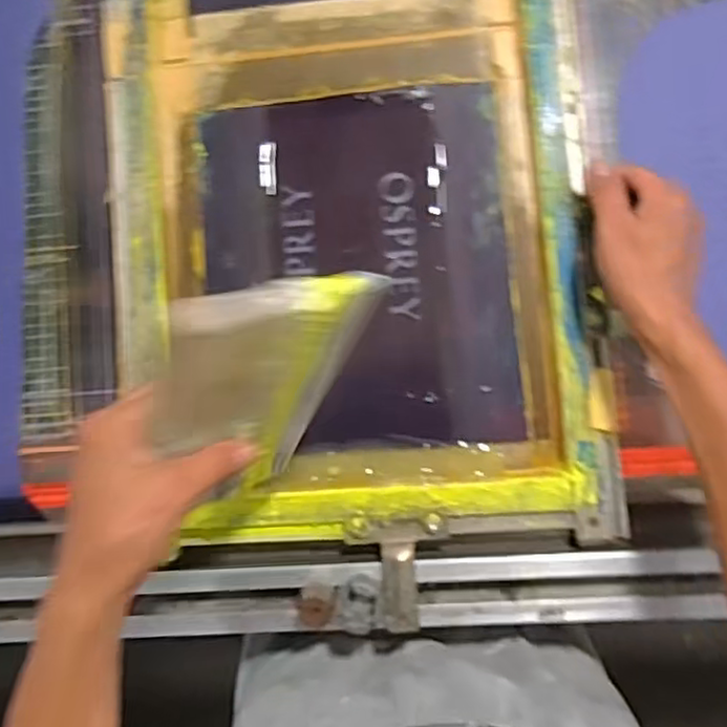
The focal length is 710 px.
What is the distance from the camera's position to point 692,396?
0.45m

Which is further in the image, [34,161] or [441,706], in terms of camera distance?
[34,161]

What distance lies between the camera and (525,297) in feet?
1.92

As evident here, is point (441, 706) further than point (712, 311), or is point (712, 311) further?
point (712, 311)

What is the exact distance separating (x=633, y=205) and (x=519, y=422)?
0.19 meters

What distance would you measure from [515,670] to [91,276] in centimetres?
47.1

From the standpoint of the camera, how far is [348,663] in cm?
59.9

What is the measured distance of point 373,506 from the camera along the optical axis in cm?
57.4

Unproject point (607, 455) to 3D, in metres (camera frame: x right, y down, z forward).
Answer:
(0.188, 0.069, 0.562)

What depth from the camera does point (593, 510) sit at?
0.56 m

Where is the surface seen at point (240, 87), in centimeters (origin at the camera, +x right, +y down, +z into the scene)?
(-10.7, -24.1, 59.4)

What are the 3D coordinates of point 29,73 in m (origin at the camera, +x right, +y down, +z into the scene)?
(-0.300, -0.261, 0.608)

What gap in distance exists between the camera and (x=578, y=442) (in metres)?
0.56

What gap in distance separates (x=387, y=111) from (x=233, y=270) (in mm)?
189

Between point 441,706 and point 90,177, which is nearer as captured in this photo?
point 441,706

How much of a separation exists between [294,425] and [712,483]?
255mm

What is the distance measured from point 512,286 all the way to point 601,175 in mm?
117

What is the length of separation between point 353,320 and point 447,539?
0.24 m

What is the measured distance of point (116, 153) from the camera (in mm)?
583

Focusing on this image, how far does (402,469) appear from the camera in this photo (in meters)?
0.59

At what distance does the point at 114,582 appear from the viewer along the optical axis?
372 millimetres
